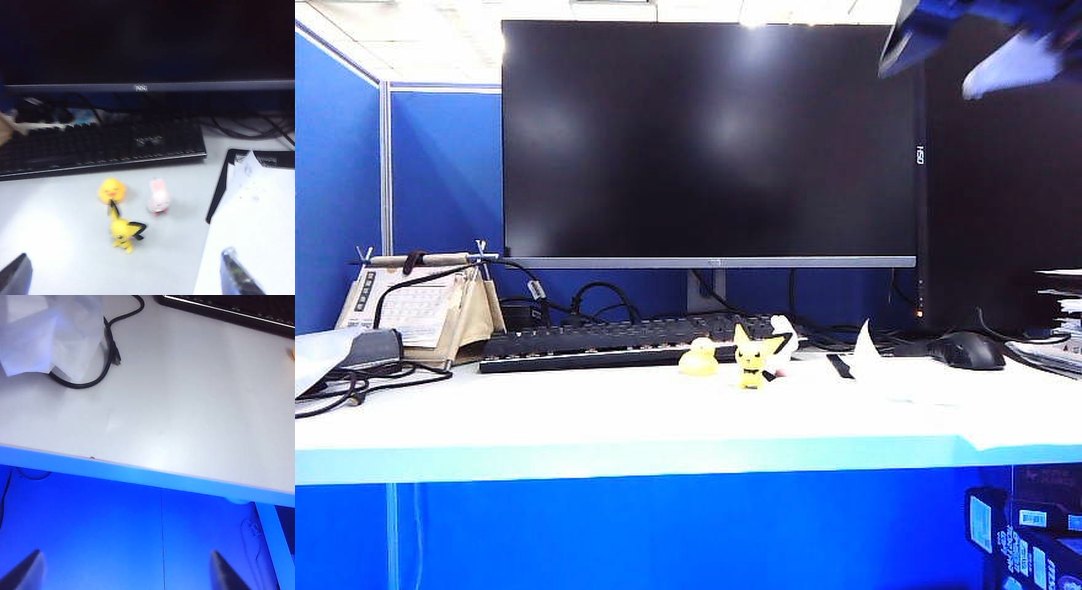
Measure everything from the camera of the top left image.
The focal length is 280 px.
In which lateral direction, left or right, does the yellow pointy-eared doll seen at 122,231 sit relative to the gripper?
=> left
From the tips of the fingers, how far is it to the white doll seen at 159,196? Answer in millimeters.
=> 308 millimeters
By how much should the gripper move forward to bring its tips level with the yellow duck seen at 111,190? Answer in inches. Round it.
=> 11 inches
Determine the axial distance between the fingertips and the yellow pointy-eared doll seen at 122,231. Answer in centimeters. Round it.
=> 19 centimeters
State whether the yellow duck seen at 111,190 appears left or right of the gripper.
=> left
